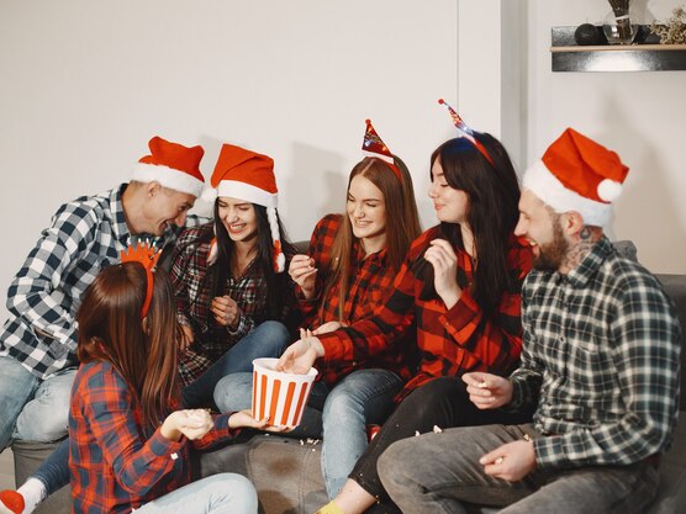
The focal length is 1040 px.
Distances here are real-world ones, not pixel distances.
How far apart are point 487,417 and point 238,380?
0.76m

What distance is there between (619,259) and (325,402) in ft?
3.25

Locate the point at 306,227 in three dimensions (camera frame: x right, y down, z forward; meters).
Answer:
(-0.13, -0.11, 3.70)

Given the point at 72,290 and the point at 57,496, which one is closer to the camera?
the point at 57,496

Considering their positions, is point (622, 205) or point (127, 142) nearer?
point (622, 205)

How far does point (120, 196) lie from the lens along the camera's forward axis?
3.26 m

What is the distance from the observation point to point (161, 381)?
2456 millimetres

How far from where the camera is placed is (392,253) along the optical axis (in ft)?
9.95

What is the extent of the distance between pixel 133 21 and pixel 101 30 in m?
0.15

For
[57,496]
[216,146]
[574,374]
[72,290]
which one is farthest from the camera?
[216,146]

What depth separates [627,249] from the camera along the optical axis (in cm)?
284

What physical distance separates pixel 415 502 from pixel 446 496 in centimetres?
7

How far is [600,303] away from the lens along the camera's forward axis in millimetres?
2199

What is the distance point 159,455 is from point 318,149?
1.58m

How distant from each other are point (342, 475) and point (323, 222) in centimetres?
98

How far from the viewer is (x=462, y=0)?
3276mm

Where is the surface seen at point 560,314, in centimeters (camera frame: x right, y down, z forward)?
(48, 13, 230)

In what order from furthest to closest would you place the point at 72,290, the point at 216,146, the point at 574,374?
the point at 216,146 → the point at 72,290 → the point at 574,374

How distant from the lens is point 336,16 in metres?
3.51

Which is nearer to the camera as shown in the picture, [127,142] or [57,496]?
[57,496]

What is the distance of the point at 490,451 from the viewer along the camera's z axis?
2307 mm

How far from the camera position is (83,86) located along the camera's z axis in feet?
13.1

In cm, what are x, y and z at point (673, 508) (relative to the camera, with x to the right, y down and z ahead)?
(70, 54, 221)
